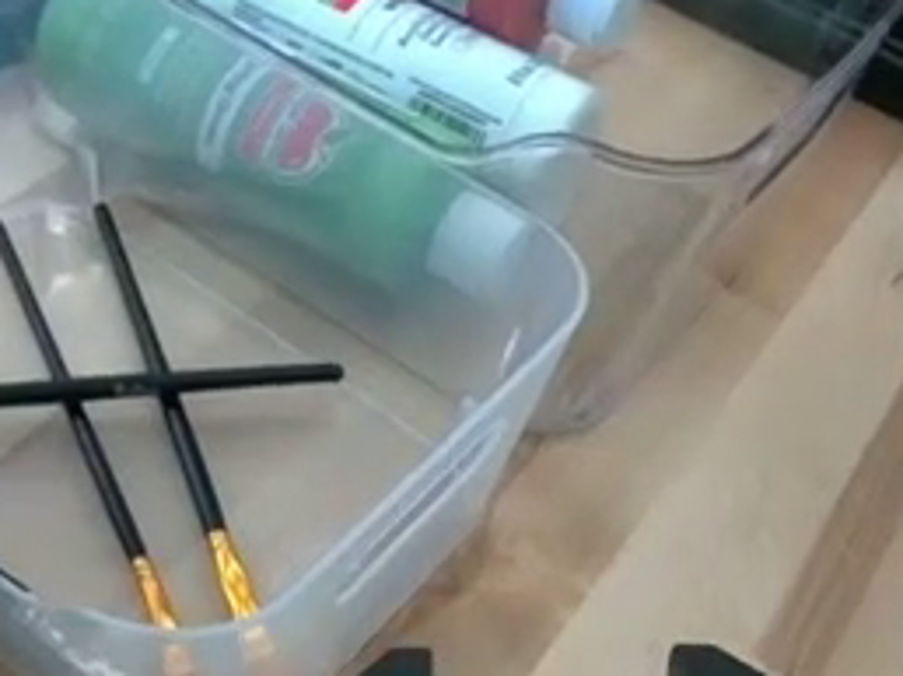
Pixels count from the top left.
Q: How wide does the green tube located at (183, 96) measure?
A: 4.6 cm
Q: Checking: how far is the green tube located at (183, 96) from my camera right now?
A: Roughly 33.4 cm.
